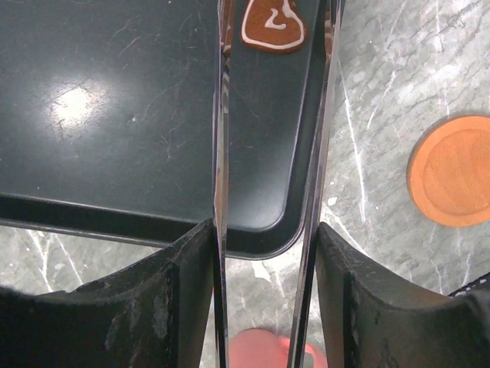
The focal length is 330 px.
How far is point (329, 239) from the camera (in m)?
0.117
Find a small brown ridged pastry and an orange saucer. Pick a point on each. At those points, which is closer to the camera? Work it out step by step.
Small brown ridged pastry: at (275, 32), depth ≈ 23.1 cm
Orange saucer: at (465, 167), depth ≈ 25.9 cm
Depths: 23.1 < 25.9
Answer: small brown ridged pastry
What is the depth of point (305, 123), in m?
0.251
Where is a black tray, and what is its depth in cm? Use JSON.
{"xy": [85, 72], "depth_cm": 24.6}
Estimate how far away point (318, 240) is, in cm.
12.8
